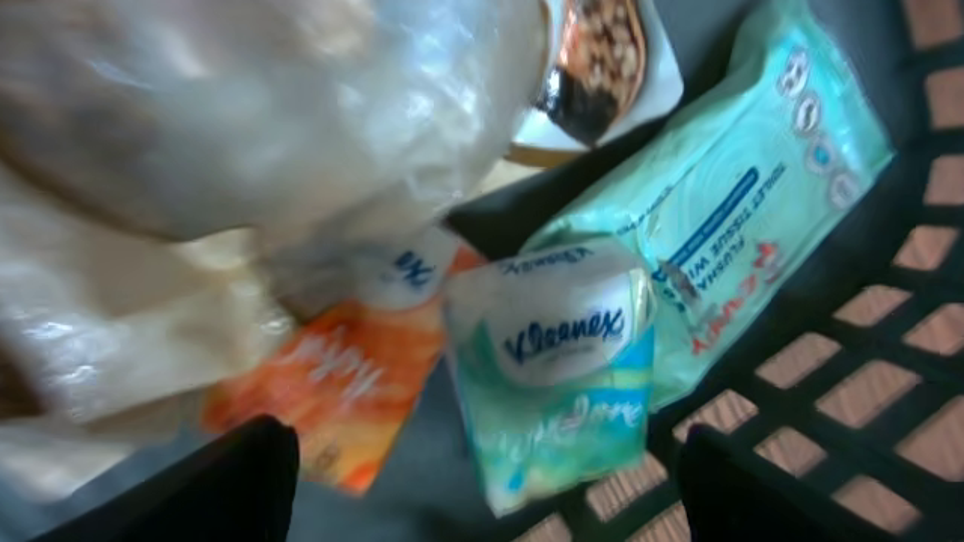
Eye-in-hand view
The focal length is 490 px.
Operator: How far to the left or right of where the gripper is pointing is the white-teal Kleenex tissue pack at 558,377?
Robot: Right by 1.9 centimetres
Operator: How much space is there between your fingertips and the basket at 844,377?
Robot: About 12.5 centimetres
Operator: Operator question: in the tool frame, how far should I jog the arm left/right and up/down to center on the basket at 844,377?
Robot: Right by 11.2 centimetres, down by 2.3 centimetres
